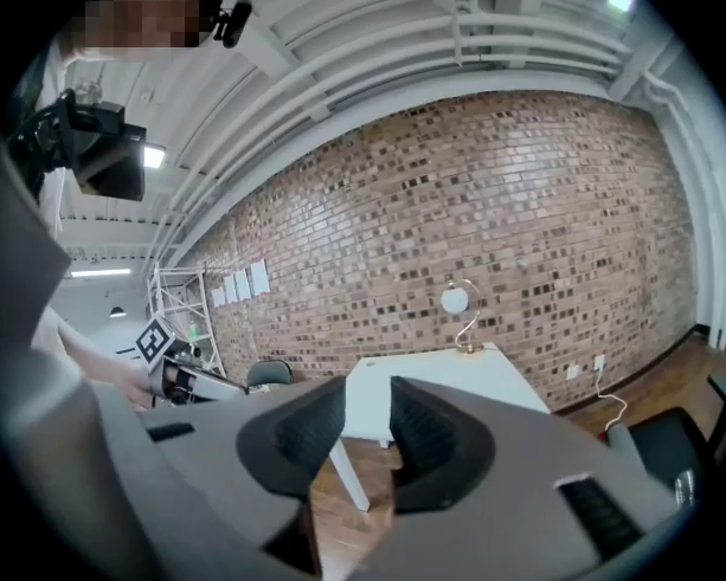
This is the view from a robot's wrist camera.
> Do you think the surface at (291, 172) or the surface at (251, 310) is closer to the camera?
The surface at (291, 172)
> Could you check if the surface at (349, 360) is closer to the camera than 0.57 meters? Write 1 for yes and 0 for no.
0
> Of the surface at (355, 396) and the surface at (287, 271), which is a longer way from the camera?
The surface at (287, 271)
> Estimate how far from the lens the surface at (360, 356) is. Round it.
Roughly 1.2 meters
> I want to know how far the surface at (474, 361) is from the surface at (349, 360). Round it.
Roughly 0.8 meters
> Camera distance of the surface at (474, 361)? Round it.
Roughly 0.8 meters
